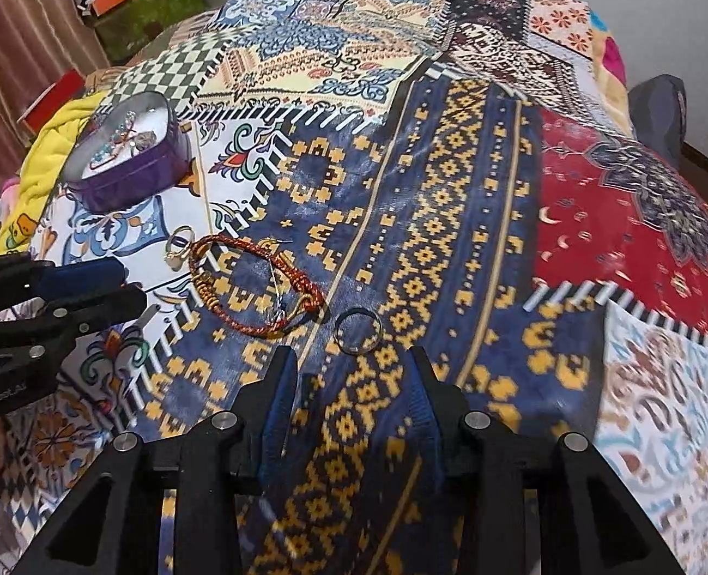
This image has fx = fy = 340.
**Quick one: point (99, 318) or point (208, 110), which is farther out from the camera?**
point (208, 110)

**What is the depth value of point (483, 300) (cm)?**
13.5

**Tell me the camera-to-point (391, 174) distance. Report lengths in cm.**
17.7

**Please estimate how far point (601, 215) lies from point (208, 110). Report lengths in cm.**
27.3

